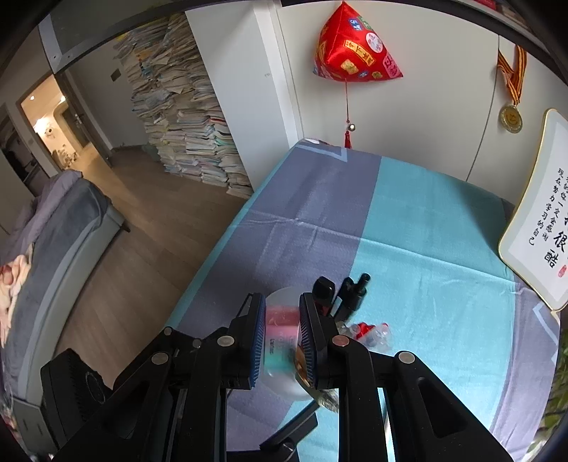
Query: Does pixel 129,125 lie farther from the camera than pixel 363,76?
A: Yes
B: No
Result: A
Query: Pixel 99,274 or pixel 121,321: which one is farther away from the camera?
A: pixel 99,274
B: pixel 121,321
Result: A
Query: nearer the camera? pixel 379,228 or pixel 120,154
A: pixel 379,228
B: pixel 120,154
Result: A
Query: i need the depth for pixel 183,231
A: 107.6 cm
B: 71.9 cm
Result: A
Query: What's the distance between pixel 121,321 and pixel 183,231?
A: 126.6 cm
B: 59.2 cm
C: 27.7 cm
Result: B
